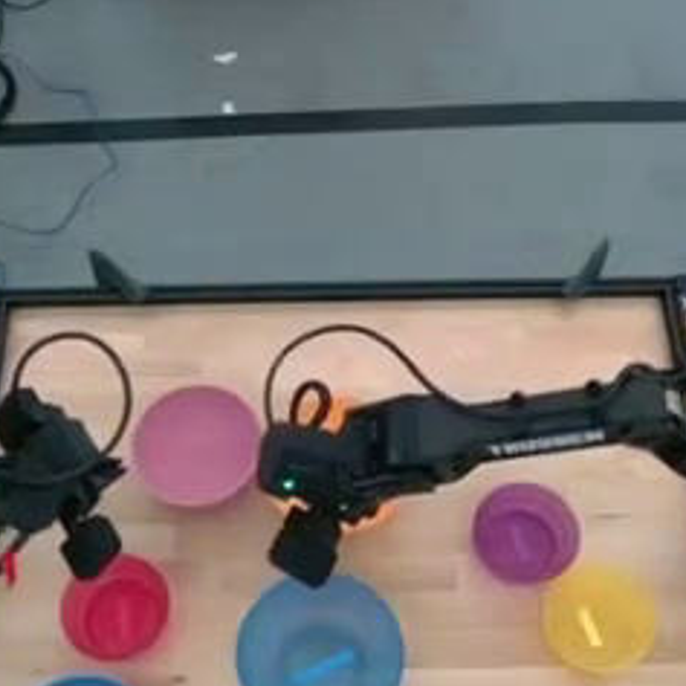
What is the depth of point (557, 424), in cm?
71.4
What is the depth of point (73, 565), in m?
0.84
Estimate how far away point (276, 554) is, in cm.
87.5
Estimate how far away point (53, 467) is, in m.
0.80
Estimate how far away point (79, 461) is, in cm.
79.2
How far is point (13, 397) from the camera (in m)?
0.86
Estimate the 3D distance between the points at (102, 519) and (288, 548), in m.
0.17
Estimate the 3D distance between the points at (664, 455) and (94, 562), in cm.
49.3
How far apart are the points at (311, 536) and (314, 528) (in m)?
0.01
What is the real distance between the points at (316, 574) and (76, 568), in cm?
22.2
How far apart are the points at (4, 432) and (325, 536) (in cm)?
32.3
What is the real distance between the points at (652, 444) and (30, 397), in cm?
55.4
